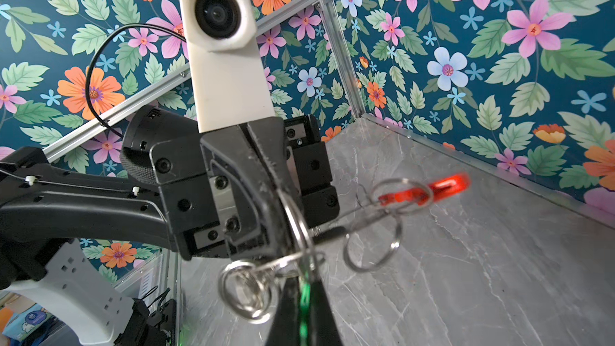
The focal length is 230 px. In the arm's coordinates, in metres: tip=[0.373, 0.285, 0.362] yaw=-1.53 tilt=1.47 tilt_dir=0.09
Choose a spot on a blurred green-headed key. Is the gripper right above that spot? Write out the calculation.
Blurred green-headed key: at (302, 322)
Where the gripper would land: below the picture
Offset right in the picture ~ 0.007 m
Offset up in the picture ~ -0.021 m (as if seen from straight overhead; perspective puts the point's pixel above the landing spot)
Picture right, in the arm's axes = (cos(yaw), sin(yaw)) = (cos(-1.53), sin(-1.53)) = (0.041, -0.999)
Picture up, in the arm's axes = (-sin(yaw), cos(yaw)) = (0.999, 0.041)
Move = offset right * picture right + offset up * picture up = 0.007 * (0.041, -0.999) + (-0.021) * (0.999, 0.041) = (-0.021, -0.008) m
Target = tip + move = (0.373, 0.285) + (-0.021, -0.008) = (0.352, 0.277) m
Length of the move = sqrt((-0.021)**2 + (-0.008)**2) = 0.022 m
Lined up (within 0.02 m)? 0.022 >= 0.02, so no
